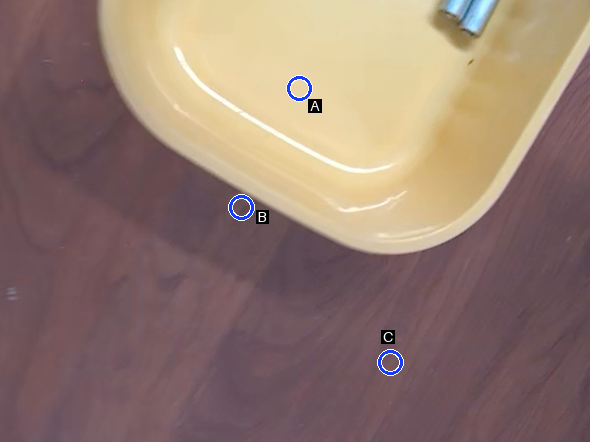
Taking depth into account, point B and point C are one hundred eleven millimetres apart.
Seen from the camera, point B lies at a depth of two hundred sixty-eight millimetres.
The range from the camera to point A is two hundred fifty-one millimetres.
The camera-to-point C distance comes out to two hundred ninety-eight millimetres.
